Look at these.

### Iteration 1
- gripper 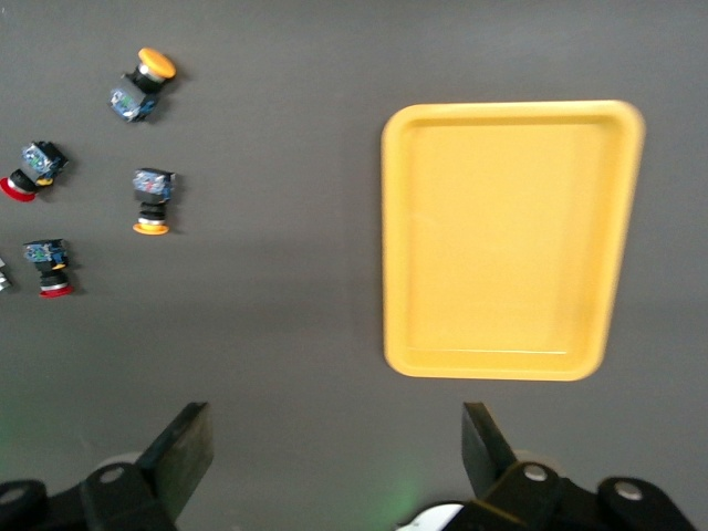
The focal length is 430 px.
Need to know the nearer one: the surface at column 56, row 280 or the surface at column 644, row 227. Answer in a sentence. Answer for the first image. That's the surface at column 644, row 227.
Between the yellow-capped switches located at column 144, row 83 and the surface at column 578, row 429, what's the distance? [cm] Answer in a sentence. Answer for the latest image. My estimate is 70.9 centimeters.

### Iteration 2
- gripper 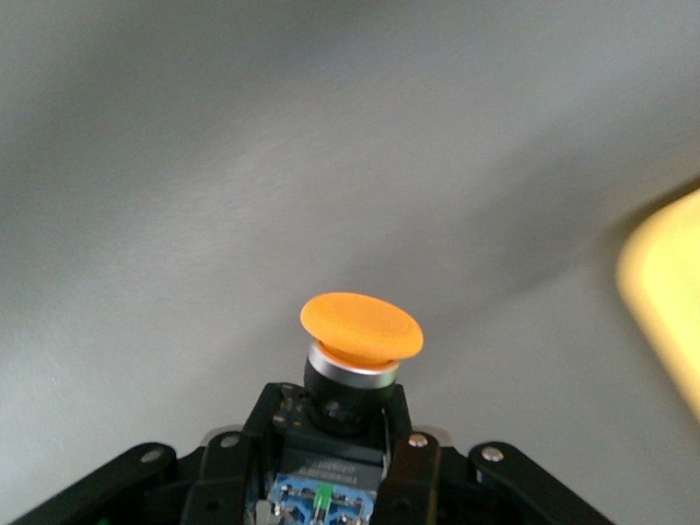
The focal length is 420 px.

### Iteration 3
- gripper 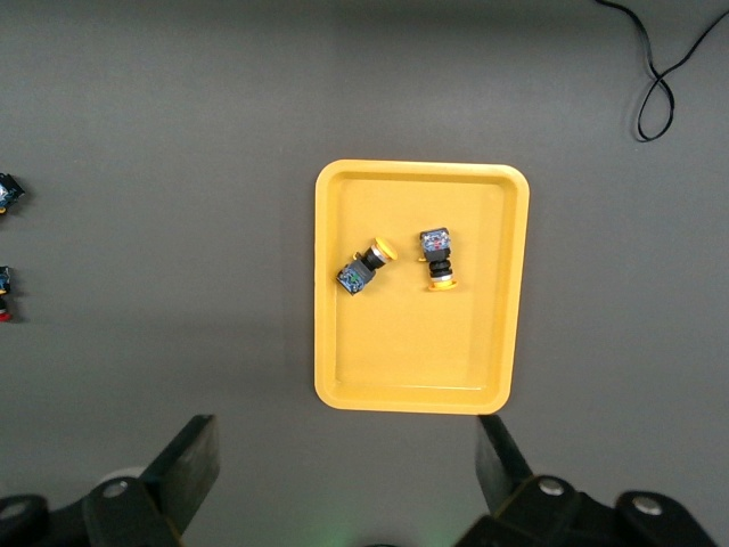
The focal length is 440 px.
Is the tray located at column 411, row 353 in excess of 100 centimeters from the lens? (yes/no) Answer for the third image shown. no
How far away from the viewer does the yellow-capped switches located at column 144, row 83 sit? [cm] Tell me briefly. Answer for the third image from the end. Approximately 47.7 centimeters.
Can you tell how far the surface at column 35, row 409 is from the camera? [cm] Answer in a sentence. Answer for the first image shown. It's about 69.1 centimeters away.
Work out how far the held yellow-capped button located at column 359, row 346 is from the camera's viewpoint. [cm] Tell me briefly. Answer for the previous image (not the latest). Around 12.0 centimeters.
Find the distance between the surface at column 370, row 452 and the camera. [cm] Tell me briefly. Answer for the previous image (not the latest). 12.5 centimeters or so.
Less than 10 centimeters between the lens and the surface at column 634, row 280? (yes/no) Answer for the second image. no
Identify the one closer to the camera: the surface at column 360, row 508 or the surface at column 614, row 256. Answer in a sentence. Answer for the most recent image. It's the surface at column 614, row 256.
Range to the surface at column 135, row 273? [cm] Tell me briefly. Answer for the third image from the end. About 58.9 centimeters.
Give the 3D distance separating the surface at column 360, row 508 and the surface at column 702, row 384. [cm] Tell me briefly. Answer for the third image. ~52.6 centimeters
